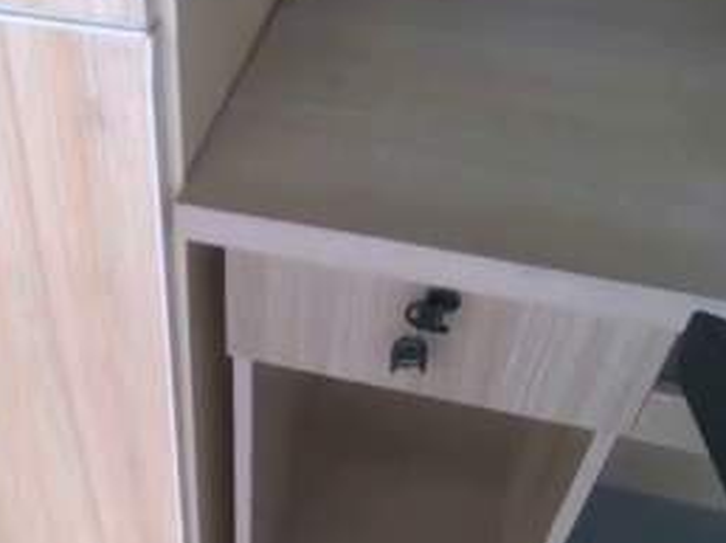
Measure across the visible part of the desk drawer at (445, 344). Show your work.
Real span ~ 27.5 cm
Opposite edges: (229, 302), (651, 384)
Span in pixels = sqrt((651 - 229)**2 + (384 - 302)**2) = 430 px
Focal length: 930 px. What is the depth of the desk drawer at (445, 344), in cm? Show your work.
Distance from the camera = focal length * real span / span in pixels = 930 * 27.5 / 430 = 59.5 cm
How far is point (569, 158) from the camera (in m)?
0.585
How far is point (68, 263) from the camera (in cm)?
60.2
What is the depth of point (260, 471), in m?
0.799
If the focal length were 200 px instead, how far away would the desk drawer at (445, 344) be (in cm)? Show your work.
Distance from the camera = focal length * real span / span in pixels = 200 * 27.5 / 430 = 12.8 cm
